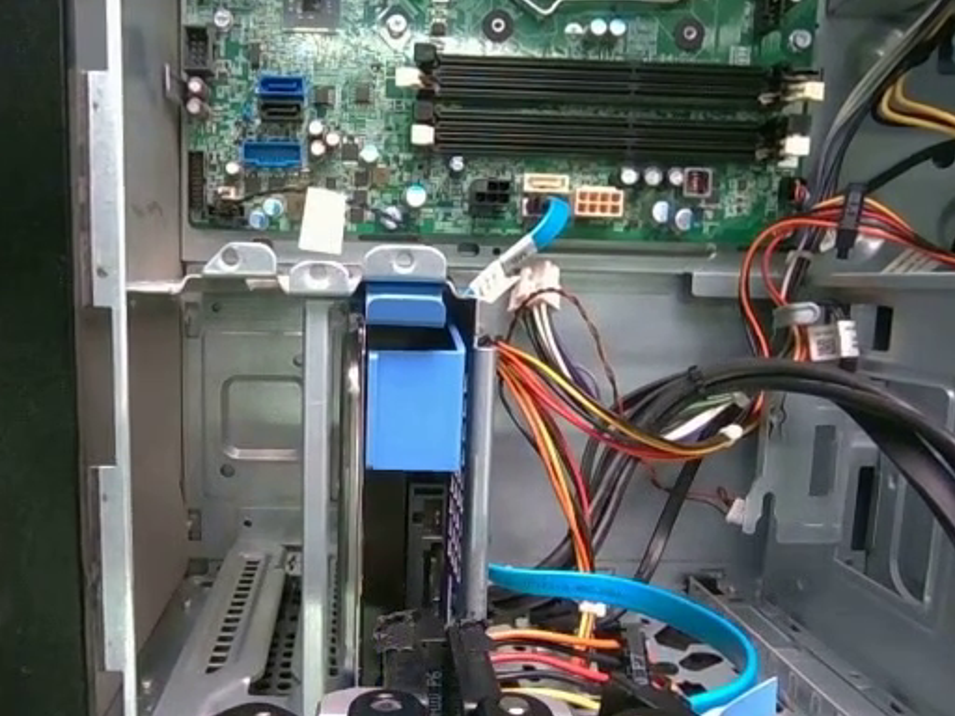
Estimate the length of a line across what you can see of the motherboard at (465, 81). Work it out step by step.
True size ≈ 24.6 cm
Edges: (179, 81), (819, 81)
Size in pixels = 819 − 179 = 640 px
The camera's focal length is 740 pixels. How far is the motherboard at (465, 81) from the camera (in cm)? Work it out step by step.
Depth = focal length × true size ÷ size in pixels = 740 × 24.6 ÷ 640 = 28.4 cm
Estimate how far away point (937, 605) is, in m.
0.229
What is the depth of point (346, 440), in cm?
17.1
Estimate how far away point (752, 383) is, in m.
0.256
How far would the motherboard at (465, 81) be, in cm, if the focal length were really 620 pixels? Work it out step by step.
Depth = focal length × true size ÷ size in pixels = 620 × 24.6 ÷ 640 = 23.8 cm
